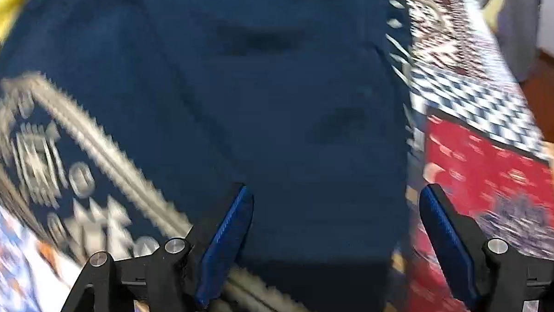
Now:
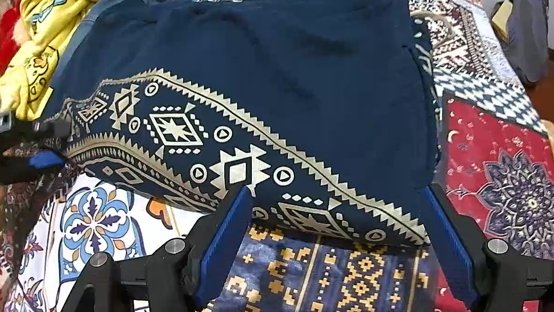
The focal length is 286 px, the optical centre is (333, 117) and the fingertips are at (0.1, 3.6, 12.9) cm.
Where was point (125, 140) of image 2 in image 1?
[1, 168]
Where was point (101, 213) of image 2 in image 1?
out of view
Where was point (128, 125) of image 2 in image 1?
[2, 150]
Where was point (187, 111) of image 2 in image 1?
[50, 141]
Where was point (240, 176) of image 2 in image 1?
[99, 243]
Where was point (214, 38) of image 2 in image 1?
[114, 26]
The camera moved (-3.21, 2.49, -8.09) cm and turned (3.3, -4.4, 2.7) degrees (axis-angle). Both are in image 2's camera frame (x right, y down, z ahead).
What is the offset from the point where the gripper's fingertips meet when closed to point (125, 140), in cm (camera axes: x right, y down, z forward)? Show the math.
Match in image 1: (1, 168)
Lens distortion: too large to triangulate
Depth by eye ≈ 16.7 cm
Right of the camera ≈ -15.1 cm
Down from the camera ≈ 1.7 cm
Offset = (right, down, depth) − fingertips = (-15.1, 1.7, 16.7) − (0.1, 3.6, 12.9) = (-15.2, -1.9, 3.8) cm
Between the fingers? no
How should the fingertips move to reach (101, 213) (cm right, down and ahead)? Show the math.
Match in image 1: out of view, so can't triangulate
Depth by eye ≈ 16.1 cm
Right of the camera ≈ -18.4 cm
Down from the camera ≈ 7.7 cm
Offset = (right, down, depth) − fingertips = (-18.4, 7.7, 16.1) − (0.1, 3.6, 12.9) = (-18.5, 4.1, 3.2) cm
Between the fingers? no
